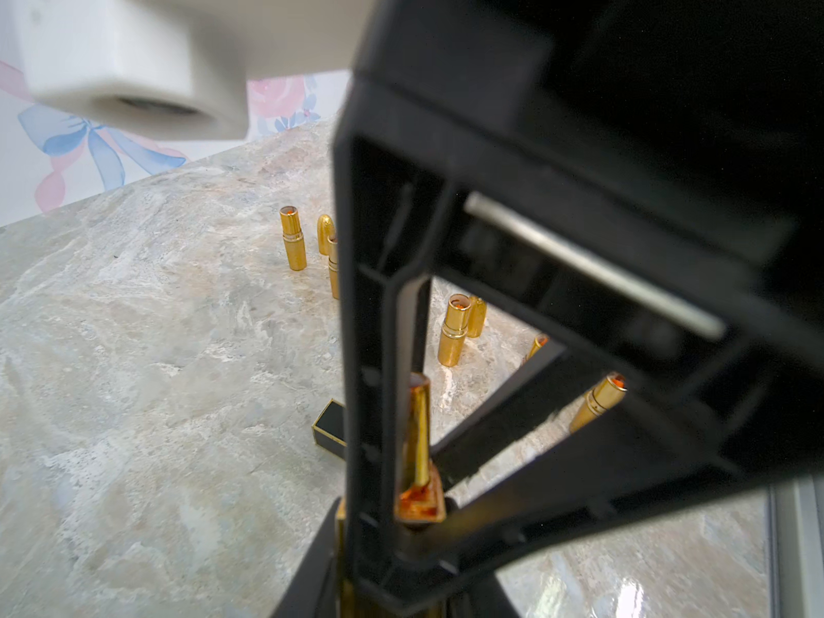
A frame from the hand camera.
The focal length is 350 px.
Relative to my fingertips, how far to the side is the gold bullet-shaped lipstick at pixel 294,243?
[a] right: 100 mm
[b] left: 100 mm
[b]
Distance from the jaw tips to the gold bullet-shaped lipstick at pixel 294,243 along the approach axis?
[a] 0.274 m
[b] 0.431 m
[a]
